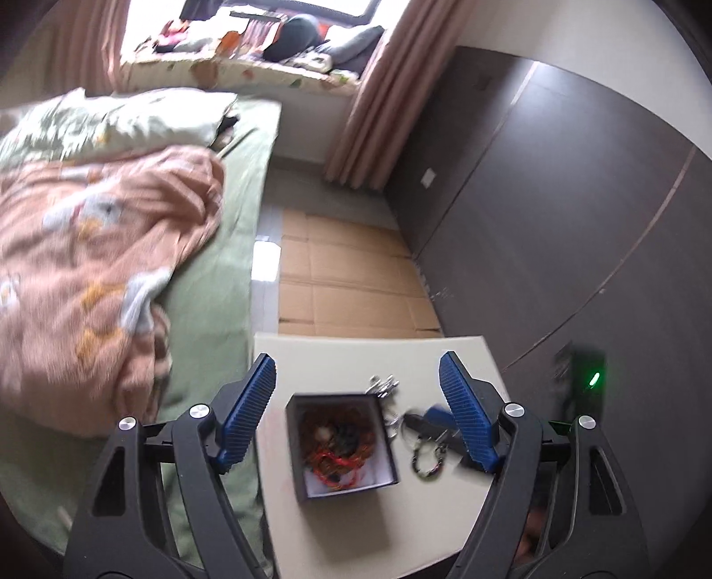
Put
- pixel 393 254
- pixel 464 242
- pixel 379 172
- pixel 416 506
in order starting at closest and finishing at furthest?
pixel 416 506 → pixel 464 242 → pixel 393 254 → pixel 379 172

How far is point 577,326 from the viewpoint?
0.595 meters

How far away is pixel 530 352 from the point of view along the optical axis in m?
0.742

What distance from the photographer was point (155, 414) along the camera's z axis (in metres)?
0.233

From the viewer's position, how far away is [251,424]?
0.090 meters

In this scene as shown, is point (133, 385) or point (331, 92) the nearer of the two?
point (133, 385)

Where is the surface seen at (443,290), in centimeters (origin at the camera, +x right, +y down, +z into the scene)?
(40.0, 2.4, 120.8)

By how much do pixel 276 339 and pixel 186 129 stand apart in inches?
23.67

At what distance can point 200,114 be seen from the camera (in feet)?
1.881

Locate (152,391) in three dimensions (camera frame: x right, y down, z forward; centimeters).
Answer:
(-24.3, 12.7, 24.2)

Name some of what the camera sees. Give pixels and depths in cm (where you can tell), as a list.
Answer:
- bed (214,276): 40.5 cm
- dark wardrobe (556,214): 68.9 cm
- beaded bracelet (427,459)
- small dark box (341,446): 27.9 cm
- cream table (356,526)
- pink blanket (89,276)

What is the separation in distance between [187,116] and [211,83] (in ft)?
3.098

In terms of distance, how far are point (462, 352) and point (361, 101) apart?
1.382 meters

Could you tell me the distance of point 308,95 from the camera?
4.300 ft

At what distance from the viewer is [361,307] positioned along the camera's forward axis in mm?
1101

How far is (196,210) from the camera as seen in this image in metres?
0.432

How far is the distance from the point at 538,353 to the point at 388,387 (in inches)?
24.71

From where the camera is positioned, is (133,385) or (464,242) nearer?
(133,385)
